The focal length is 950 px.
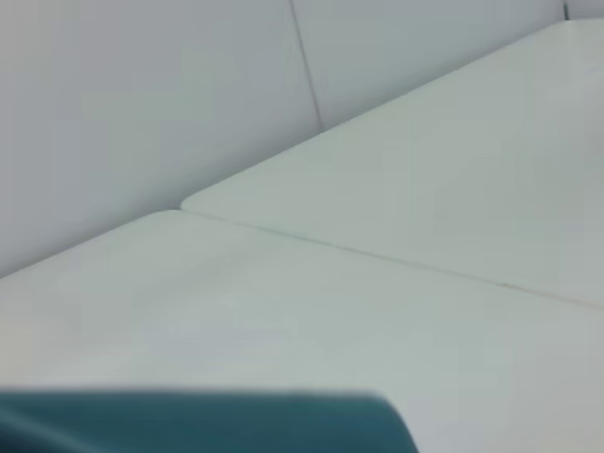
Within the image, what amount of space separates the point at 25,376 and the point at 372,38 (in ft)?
1.890

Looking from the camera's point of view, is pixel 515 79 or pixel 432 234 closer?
pixel 432 234

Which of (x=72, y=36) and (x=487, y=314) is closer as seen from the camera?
(x=487, y=314)

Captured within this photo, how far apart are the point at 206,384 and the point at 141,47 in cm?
43.1

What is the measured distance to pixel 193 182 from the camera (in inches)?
36.55

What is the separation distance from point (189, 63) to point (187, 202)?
0.134m

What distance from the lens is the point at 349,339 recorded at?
1.768 feet

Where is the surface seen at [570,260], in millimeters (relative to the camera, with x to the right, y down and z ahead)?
(157, 20, 562)

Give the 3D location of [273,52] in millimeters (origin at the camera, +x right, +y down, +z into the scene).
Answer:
(-29, -176, 956)

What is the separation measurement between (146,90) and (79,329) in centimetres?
29.5

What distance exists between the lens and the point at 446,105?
96.7 cm

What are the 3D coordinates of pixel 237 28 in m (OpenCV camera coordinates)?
(-0.063, -0.194, 0.925)

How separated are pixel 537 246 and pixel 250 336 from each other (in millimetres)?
185

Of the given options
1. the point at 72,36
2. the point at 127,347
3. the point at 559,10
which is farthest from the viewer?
the point at 559,10

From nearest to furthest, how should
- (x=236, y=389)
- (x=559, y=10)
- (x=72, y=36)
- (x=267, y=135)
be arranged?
(x=236, y=389)
(x=72, y=36)
(x=267, y=135)
(x=559, y=10)

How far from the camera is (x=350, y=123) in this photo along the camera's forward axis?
3.300 feet

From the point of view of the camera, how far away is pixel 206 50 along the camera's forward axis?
2.984 feet

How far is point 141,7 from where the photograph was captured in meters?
0.860

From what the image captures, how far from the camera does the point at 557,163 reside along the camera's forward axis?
0.723m

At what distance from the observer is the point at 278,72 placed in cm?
96.5

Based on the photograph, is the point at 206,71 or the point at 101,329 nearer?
the point at 101,329

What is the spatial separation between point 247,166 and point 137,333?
0.361m

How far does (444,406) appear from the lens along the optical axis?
45.0 centimetres
